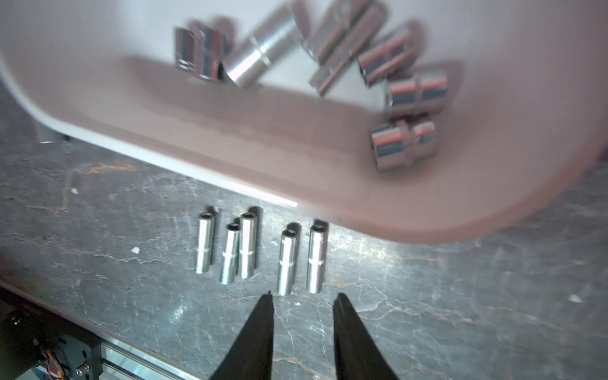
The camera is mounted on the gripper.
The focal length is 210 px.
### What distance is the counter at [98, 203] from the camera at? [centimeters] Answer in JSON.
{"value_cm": 20.7}

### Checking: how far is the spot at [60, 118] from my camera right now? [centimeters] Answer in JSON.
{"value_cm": 10.8}

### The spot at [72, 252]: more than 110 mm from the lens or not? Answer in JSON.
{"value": true}

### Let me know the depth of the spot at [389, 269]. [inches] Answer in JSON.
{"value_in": 6.0}

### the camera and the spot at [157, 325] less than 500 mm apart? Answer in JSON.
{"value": true}

